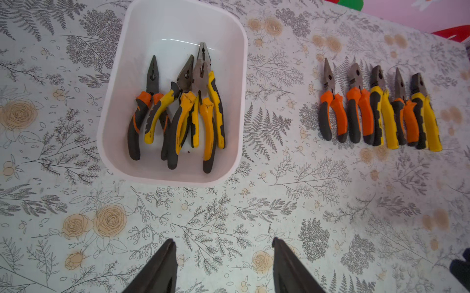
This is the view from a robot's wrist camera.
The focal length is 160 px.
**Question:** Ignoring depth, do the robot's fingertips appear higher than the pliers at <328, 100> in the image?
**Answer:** No

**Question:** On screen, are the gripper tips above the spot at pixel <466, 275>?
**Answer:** Yes

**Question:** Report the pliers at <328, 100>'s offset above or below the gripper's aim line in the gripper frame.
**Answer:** 0.032 metres up

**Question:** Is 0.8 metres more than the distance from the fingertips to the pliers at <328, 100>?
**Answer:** Yes

